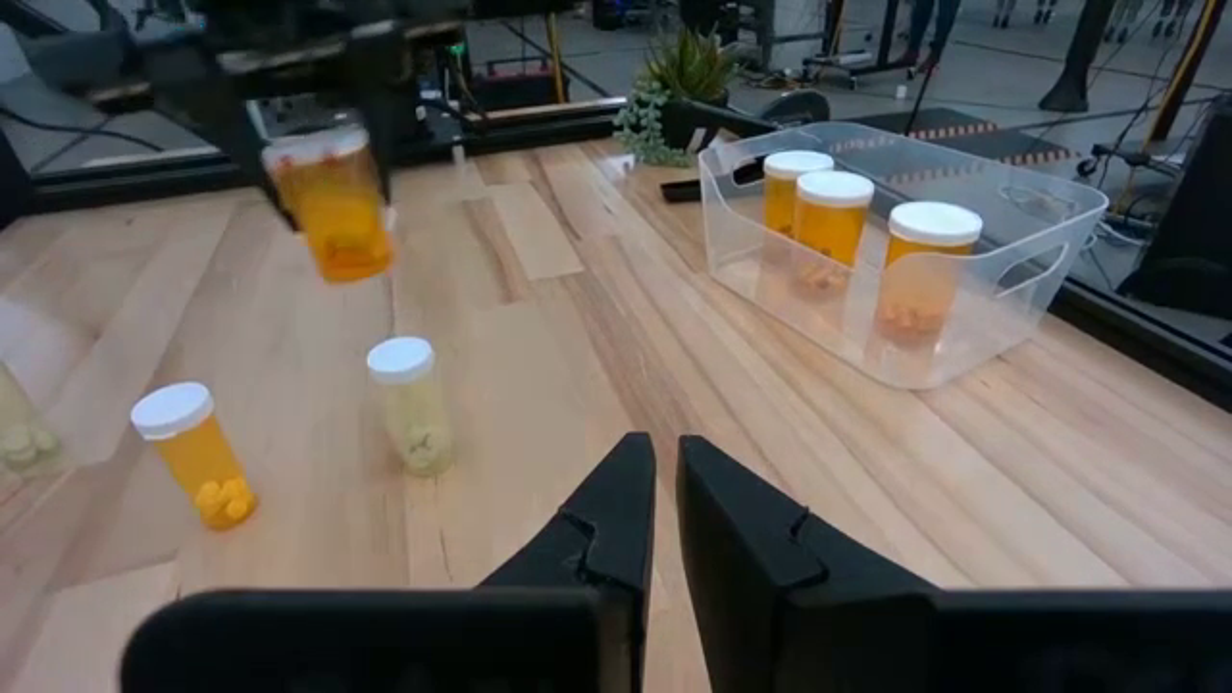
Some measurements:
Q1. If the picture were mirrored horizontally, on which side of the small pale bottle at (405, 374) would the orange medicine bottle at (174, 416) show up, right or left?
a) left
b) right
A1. b

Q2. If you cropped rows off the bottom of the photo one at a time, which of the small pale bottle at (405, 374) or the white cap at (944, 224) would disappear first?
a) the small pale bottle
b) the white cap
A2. a

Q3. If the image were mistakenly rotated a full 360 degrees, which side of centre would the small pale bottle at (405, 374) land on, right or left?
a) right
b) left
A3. b

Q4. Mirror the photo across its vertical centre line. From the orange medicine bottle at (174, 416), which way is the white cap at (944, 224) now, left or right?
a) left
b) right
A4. a

